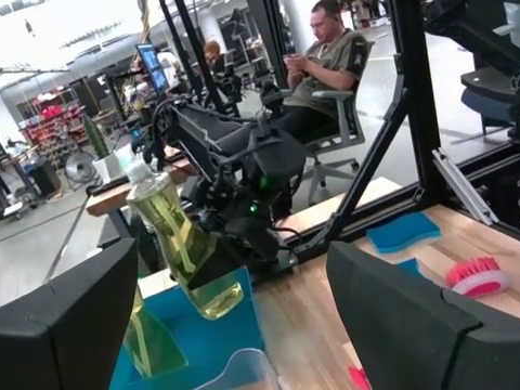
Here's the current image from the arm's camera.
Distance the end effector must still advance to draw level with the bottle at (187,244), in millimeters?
303 millimeters
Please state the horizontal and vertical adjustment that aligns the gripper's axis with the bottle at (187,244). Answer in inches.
1.5 inches to the left and 6.0 inches down
